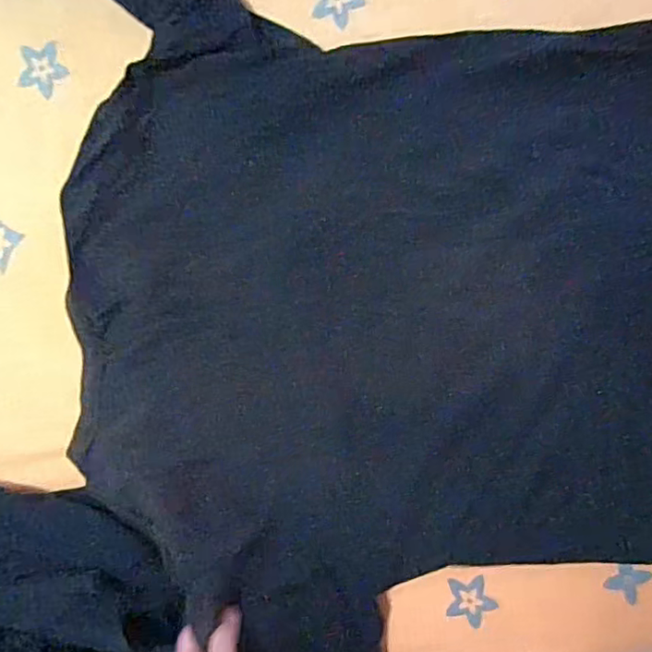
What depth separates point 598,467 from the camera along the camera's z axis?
1.794 feet

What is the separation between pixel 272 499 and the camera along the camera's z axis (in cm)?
55.6

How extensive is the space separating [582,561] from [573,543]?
19 millimetres

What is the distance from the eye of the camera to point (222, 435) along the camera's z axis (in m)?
0.567

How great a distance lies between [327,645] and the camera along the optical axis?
1.765 ft

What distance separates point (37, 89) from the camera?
61.4cm

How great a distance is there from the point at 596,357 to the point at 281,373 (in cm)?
31.3

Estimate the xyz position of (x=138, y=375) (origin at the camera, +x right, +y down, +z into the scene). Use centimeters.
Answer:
(-17.7, 5.4, 57.3)

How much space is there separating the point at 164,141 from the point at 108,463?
30.9cm

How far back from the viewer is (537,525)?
1.812ft

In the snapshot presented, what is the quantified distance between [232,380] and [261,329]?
5.8cm

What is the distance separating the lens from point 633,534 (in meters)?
0.525

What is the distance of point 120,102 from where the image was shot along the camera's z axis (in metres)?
0.572

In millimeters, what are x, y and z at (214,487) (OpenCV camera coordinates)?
(-104, 160, 552)

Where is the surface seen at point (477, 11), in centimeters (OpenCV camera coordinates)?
(14.4, -28.4, 55.9)

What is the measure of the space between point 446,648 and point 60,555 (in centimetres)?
38.3

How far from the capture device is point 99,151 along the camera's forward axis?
568 millimetres

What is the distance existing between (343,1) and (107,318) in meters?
0.373
